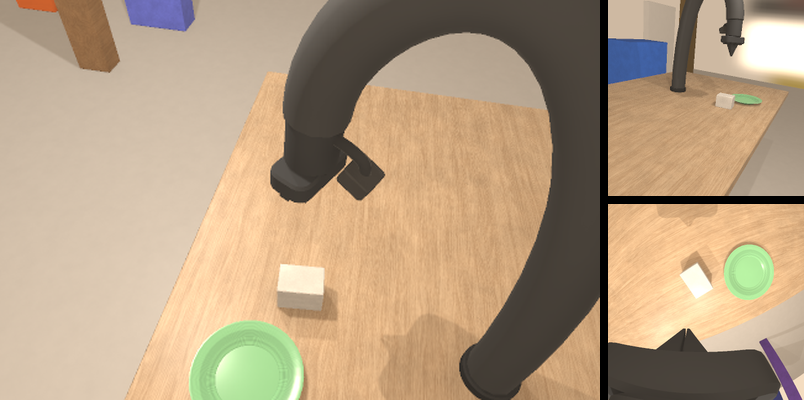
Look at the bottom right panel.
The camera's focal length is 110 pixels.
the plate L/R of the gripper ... right
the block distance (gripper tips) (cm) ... 18.4
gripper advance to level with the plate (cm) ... 23.3
